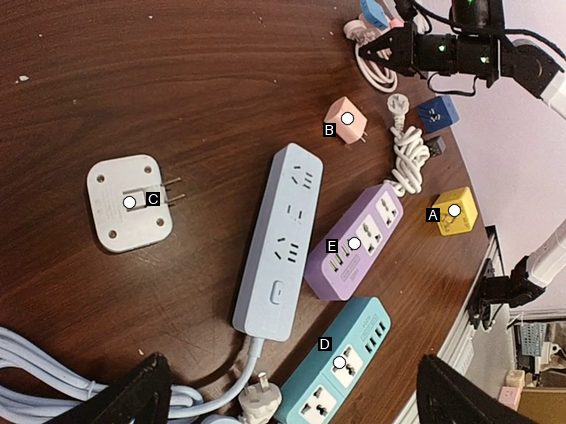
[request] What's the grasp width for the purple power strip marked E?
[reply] 5.7 cm
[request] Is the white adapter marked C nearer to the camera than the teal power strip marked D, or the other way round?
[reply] the white adapter
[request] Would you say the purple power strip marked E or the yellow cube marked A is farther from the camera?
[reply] the yellow cube
